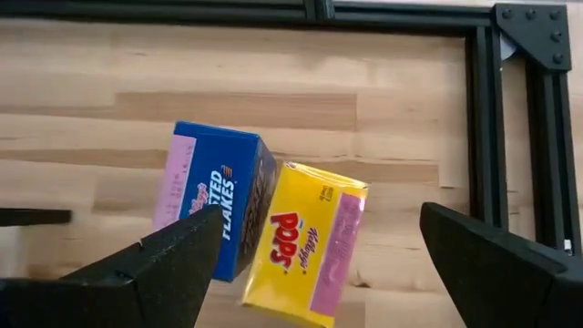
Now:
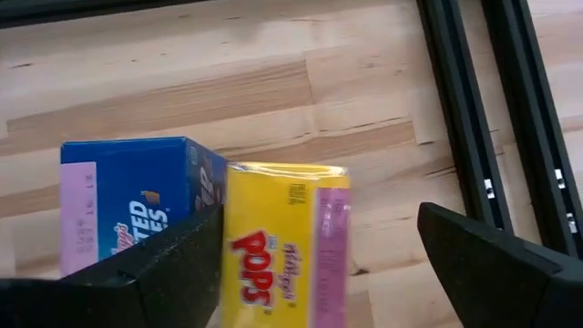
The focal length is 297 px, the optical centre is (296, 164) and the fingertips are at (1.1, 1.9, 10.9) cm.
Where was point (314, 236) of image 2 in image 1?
[332, 227]
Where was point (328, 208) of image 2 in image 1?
[346, 209]
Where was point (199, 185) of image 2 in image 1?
[257, 172]
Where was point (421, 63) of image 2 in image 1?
[457, 118]
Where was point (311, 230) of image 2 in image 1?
[330, 223]
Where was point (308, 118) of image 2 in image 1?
[348, 143]
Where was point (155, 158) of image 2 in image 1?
[235, 145]
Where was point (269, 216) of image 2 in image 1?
[302, 204]
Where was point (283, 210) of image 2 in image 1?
[314, 202]
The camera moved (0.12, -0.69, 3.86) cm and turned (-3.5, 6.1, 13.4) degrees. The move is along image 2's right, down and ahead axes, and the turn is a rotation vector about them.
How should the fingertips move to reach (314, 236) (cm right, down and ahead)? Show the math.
In image 1: (332, 227)
Lens distortion: small
Without the rotation = (332, 227) rotated by (3.5, -6.1, -13.4) degrees = (312, 202)
Parallax in y = 202 - 236 = -34 px
Pixels from centre = 202 - 164 = 38 px
Depth = (focal length * move down - pixels from centre * move ahead) / parallax = (297 * (-0.69) - 38 * 3.86) / (-34) = (-204.93 - 146.68) / (-34) = -351.61 / (-34) = 10.3 cm
Right of the camera = (x - centre x) * depth / focal length = (314 - 296) * 10.3 / 297 = 0.6 cm
Down from the camera = (y - centre y) * depth / focal length = (236 - 164) * 10.3 / 297 = 2.5 cm
From the fingertips = (right, down, depth) - fingertips = (0.6, 2.5, 10.3) - (1.1, 1.9, 10.9) = (-0.5, 0.6, -0.6) cm
Would the fingertips close on that exact spot? yes
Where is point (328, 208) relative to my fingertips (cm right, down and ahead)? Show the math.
In image 1: (346, 209)
Lens distortion: small
Without the rotation = (346, 209) rotated by (3.5, -6.1, -13.4) degrees = (321, 181)
Parallax in y = 181 - 208 = -27 px
Pixels from centre = 181 - 164 = 17 px
Depth = (focal length * move down - pixels from centre * move ahead) / parallax = (297 * (-0.69) - 17 * 3.86) / (-27) = (-204.93 - 65.62) / (-27) = -270.55 / (-27) = 10.0 cm
Right of the camera = (x - centre x) * depth / focal length = (328 - 296) * 10.0 / 297 = 1.1 cm
Down from the camera = (y - centre y) * depth / focal length = (208 - 164) * 10.0 / 297 = 1.5 cm
From the fingertips = (right, down, depth) - fingertips = (1.1, 1.5, 10.0) - (1.1, 1.9, 10.9) = (0.0, -0.4, -0.9) cm
Would the fingertips close on that exact spot? yes
